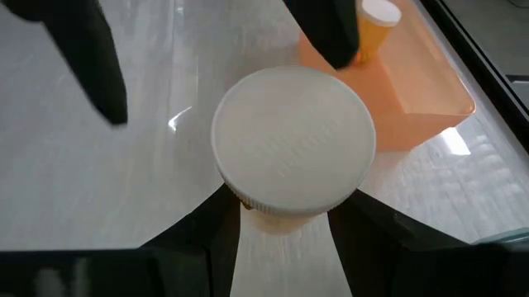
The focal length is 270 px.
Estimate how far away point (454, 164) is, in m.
0.276
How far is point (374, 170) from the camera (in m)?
0.259
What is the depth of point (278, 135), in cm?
6.4
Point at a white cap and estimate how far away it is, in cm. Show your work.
Pixel: (293, 130)
Edge pixels: (212, 141), (374, 141)
Size in the image = 374 − 212 = 162 px
Real size ≈ 3.9 cm
Distance = focal length × real size / size in the image = 270 × 3.9 / 162 = 6.5 cm
